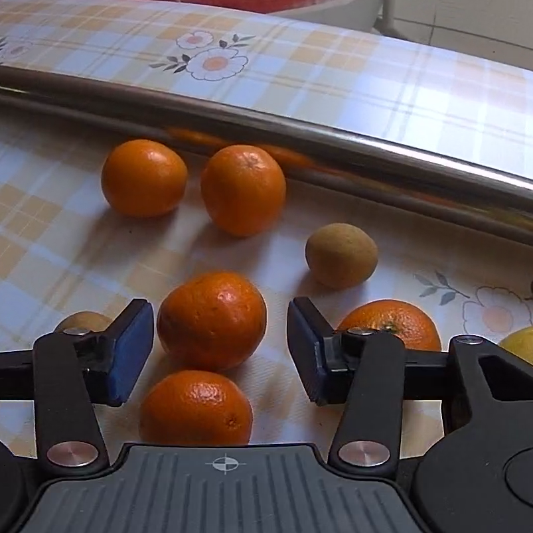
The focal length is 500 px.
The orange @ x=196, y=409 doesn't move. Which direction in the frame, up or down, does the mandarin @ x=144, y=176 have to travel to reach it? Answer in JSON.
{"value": "down"}
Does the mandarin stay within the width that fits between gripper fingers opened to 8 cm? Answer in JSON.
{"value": true}
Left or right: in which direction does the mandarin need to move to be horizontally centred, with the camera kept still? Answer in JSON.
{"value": "right"}
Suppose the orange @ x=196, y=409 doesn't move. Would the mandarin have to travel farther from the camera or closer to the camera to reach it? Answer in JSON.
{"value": "closer"}
